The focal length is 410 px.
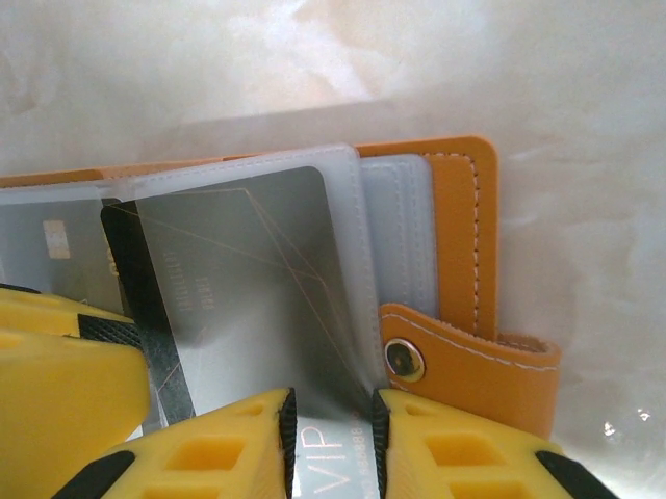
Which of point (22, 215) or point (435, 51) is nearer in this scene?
point (435, 51)

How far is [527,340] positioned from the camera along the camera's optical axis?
84 millimetres

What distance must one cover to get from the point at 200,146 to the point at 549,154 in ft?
0.262

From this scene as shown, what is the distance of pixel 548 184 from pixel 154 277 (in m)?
0.092

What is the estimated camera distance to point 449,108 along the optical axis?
8.2 centimetres

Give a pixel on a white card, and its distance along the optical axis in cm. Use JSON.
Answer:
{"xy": [331, 473], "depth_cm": 10.2}

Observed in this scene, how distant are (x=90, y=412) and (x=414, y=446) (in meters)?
0.062

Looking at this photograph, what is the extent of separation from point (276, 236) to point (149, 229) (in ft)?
0.118

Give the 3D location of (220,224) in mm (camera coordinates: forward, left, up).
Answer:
(93, 26, 7)

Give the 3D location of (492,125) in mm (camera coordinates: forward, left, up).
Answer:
(80, -31, 25)

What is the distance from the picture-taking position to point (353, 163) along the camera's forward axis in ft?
0.277

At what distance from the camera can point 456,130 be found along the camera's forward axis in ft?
0.269

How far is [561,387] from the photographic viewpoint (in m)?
0.086

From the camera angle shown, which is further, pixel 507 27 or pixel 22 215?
pixel 22 215

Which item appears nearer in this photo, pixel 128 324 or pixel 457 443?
pixel 457 443

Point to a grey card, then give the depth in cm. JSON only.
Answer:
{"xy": [251, 281], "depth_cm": 9.3}

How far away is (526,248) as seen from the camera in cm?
8.2

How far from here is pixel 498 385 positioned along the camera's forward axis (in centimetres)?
7.5

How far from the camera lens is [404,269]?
8.4 centimetres
